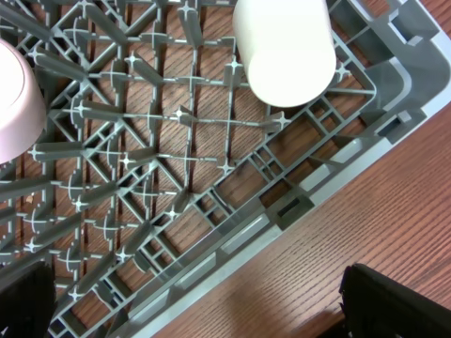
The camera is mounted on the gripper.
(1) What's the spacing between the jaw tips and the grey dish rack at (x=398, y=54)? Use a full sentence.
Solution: From the fingertips, the distance to the grey dish rack at (x=398, y=54) comes to 0.239 m.
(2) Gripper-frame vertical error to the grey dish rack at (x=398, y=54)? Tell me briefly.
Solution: Move the gripper 0.054 m up.
